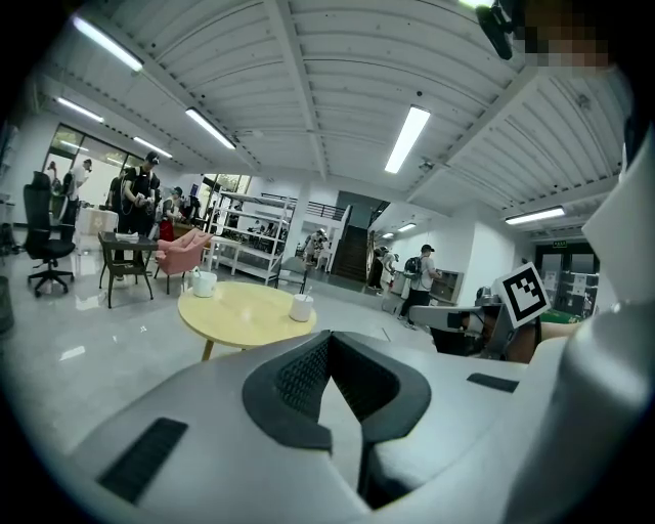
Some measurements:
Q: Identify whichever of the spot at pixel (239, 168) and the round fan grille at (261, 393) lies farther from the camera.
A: Not in frame
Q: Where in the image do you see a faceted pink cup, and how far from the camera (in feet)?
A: Faceted pink cup not found
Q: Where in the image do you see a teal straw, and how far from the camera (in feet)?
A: Not in the image
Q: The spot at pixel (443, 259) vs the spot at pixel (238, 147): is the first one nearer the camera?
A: Nope
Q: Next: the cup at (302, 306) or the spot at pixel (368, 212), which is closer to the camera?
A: The cup at (302, 306)
